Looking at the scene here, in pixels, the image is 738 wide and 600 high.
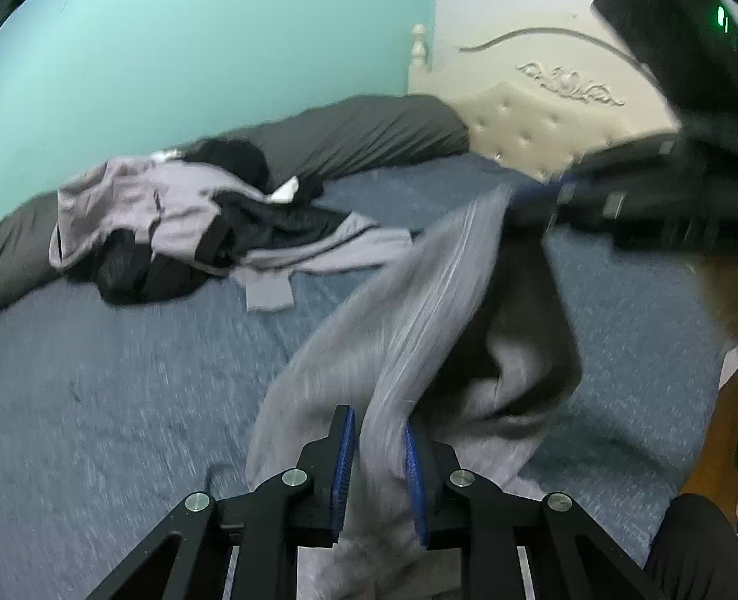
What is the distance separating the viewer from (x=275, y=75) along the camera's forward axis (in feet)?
2.726

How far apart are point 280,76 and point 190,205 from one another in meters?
0.671

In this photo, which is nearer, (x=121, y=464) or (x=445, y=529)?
(x=445, y=529)

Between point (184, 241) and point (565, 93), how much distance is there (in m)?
1.079

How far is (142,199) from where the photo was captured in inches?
18.87

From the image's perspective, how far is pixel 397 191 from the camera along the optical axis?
83.1 cm

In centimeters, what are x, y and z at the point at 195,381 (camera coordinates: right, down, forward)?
(-21.7, 9.7, 35.0)

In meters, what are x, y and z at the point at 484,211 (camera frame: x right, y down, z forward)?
(0.047, -0.037, 0.123)

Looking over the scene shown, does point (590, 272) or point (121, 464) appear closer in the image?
point (121, 464)

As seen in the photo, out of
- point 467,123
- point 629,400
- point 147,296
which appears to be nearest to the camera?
point 629,400

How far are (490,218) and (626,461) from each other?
0.380 m

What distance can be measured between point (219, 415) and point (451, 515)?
1.062 feet

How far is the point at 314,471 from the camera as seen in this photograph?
0.082 meters

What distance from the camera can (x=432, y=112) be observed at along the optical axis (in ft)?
3.198

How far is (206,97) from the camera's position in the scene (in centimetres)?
75.5

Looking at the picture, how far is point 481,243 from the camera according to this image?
4.68 inches

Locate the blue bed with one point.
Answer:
(114, 392)

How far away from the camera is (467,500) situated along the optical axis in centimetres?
6.6
